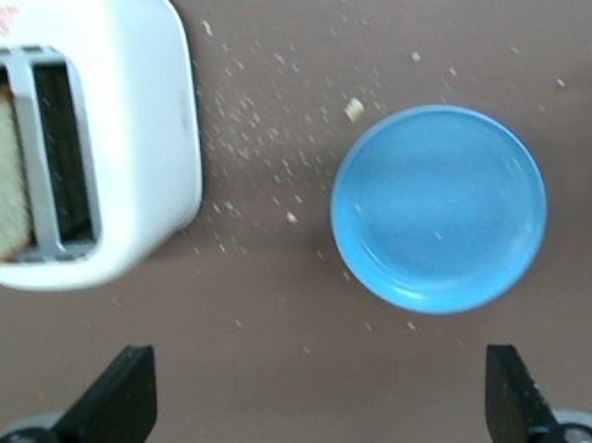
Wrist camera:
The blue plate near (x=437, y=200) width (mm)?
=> Probably around 199 millimetres.
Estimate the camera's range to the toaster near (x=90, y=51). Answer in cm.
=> About 36.5 centimetres.
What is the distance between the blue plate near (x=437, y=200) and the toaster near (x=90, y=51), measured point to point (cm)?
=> Somewhere around 32.5 centimetres.
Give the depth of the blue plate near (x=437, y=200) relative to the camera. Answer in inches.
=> 21.1 inches or so.
